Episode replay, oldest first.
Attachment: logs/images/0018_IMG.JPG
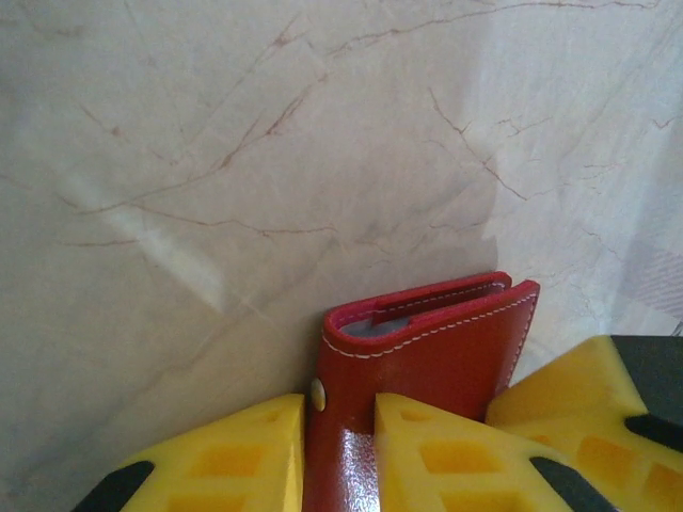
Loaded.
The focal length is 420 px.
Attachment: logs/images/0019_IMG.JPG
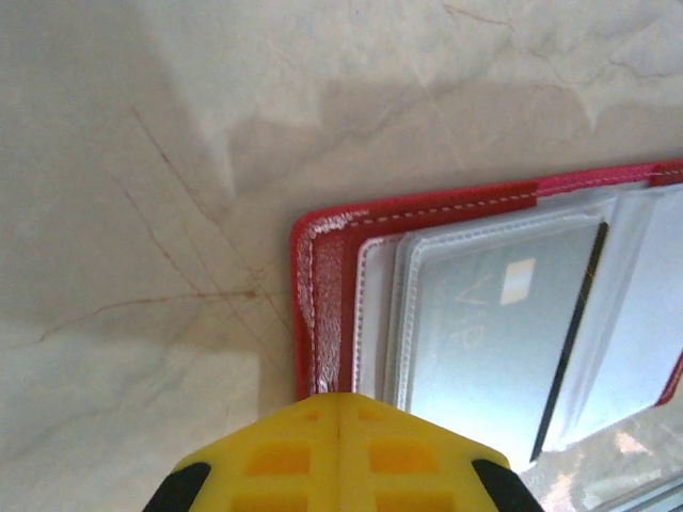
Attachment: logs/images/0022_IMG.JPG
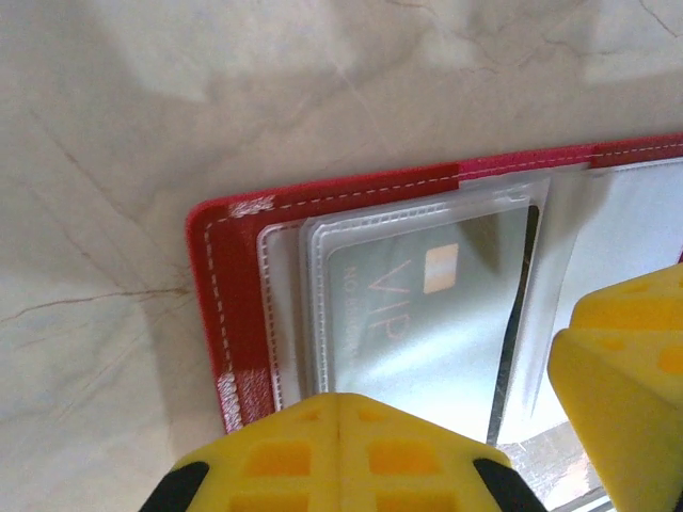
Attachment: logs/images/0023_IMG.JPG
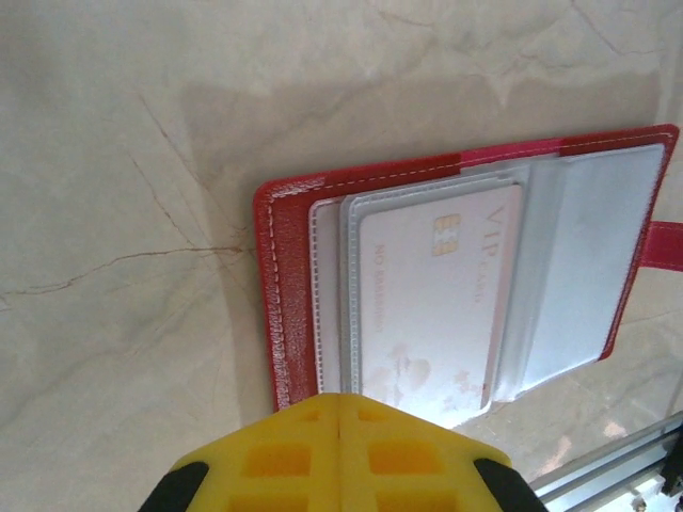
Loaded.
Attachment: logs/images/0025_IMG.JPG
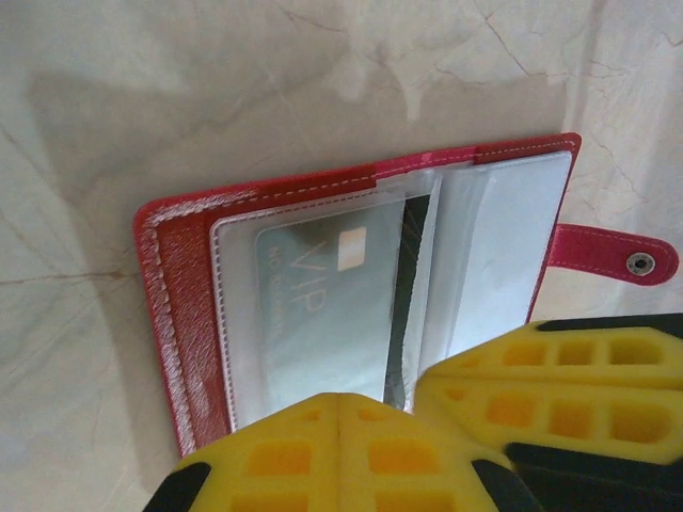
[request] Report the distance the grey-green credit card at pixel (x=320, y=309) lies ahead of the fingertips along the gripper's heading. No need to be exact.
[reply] 1in
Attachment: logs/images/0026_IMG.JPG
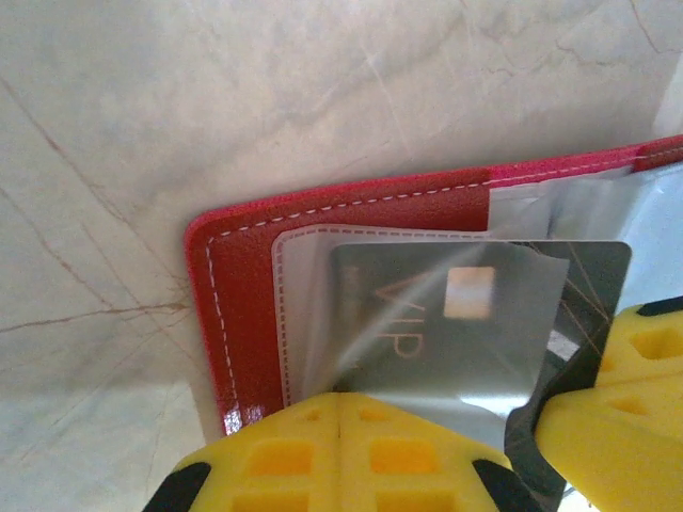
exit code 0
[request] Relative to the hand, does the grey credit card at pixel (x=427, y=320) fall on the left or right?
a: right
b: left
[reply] a
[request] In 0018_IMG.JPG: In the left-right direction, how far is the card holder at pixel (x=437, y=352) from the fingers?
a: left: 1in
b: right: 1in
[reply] b
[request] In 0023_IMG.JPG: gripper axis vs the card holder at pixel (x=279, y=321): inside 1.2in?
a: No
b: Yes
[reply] b
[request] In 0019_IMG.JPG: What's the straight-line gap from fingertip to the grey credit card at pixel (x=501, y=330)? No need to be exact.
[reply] 2in
